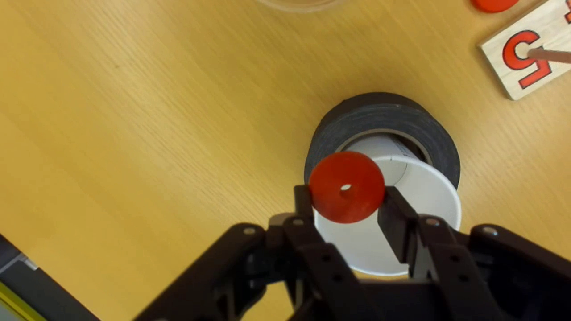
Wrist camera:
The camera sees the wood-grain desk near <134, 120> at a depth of 33.4 centimeters.
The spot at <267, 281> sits 11.9 centimeters from the camera.
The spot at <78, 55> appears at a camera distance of 31.7 centimeters.
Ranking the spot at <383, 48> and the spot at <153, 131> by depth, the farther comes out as the spot at <153, 131>.
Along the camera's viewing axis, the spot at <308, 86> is 29.2 centimeters out.
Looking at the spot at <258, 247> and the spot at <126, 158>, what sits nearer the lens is the spot at <258, 247>.
